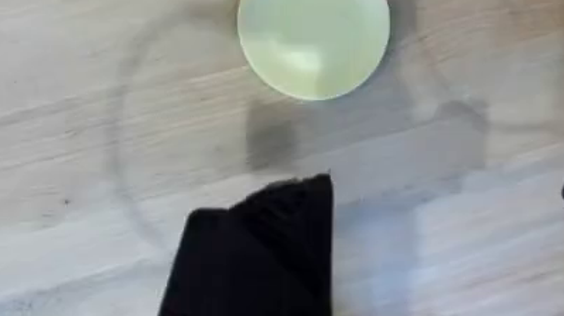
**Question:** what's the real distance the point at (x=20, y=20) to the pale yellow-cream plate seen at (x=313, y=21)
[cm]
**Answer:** About 21.5 centimeters.

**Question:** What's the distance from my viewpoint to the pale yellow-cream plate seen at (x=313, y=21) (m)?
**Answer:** About 0.391 meters.

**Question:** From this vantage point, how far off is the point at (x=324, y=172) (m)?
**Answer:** I'd estimate 0.417 meters.

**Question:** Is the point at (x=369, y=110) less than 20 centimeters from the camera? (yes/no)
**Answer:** no

